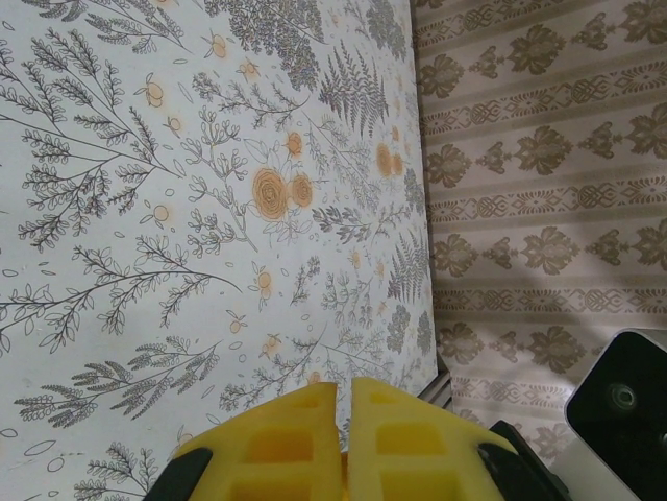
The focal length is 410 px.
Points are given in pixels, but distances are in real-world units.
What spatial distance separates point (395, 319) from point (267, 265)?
0.238m

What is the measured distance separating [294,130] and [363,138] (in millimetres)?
126

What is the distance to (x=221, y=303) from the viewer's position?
26.3 centimetres

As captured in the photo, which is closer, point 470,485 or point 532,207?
point 470,485

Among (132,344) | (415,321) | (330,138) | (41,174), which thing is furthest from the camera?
(415,321)

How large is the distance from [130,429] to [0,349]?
74 mm

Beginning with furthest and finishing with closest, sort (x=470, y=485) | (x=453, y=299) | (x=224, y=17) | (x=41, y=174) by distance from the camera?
(x=453, y=299)
(x=224, y=17)
(x=41, y=174)
(x=470, y=485)

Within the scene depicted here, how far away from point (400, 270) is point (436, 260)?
0.165 m

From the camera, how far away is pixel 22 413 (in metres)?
0.168

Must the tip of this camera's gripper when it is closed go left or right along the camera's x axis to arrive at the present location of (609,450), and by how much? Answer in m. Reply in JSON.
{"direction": "right", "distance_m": 0.082}

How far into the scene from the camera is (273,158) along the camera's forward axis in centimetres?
31.5

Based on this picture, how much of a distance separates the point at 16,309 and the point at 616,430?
0.744 feet

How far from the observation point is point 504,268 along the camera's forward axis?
23.75 inches

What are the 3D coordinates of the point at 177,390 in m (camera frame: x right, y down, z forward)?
(-0.092, 0.080, 0.232)

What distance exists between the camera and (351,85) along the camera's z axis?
430mm

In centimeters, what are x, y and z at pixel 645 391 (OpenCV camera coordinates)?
(9.1, 4.2, 11.9)

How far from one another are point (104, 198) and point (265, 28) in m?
0.194

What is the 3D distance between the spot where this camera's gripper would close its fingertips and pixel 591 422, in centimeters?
8.6

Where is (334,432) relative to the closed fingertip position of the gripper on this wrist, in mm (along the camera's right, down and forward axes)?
(-2, -3, -24)

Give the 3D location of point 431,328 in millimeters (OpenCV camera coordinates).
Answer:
(140, 114, 600)

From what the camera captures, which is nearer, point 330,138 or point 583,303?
point 330,138

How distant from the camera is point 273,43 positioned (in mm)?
322

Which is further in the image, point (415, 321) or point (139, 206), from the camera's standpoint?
point (415, 321)

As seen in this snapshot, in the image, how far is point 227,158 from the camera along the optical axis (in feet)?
0.899

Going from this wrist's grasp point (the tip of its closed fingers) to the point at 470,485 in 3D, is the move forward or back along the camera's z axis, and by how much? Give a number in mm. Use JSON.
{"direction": "back", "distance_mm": 39}

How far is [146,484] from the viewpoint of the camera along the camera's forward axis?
0.698ft

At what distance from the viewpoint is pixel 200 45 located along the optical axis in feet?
0.849
